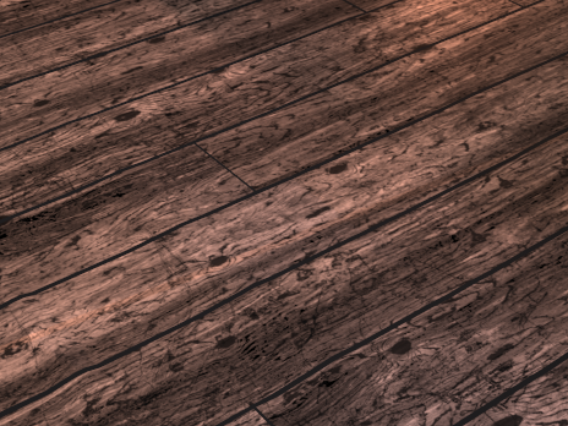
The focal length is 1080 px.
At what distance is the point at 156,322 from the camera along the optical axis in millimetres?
1724

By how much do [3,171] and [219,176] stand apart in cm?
40

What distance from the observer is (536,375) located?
1.60m

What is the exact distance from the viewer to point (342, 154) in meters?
2.05

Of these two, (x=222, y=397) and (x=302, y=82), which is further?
(x=302, y=82)

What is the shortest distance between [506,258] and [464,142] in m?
0.34

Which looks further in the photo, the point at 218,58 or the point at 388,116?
the point at 218,58

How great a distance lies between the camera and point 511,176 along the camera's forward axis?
1.97 metres

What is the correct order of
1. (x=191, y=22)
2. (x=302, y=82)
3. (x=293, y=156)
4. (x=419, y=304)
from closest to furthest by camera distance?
(x=419, y=304)
(x=293, y=156)
(x=302, y=82)
(x=191, y=22)

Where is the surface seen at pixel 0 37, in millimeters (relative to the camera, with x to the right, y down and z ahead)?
(-633, -395, 2464)

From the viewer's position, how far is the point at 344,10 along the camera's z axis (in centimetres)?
251

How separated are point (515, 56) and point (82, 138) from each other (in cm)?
93

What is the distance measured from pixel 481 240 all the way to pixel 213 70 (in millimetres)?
768

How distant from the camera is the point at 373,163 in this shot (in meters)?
2.02

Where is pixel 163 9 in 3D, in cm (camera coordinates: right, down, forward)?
(-28, -48, 255)

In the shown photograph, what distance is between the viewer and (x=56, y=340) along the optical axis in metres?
1.70

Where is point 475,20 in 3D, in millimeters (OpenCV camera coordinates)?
(440, -443, 2449)

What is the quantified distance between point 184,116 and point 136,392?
28.3 inches

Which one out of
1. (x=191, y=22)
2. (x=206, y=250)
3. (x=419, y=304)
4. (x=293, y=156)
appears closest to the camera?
(x=419, y=304)

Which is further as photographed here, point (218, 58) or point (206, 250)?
point (218, 58)

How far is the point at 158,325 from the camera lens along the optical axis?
172cm

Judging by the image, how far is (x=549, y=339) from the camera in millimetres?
1652

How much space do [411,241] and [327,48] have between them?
68cm
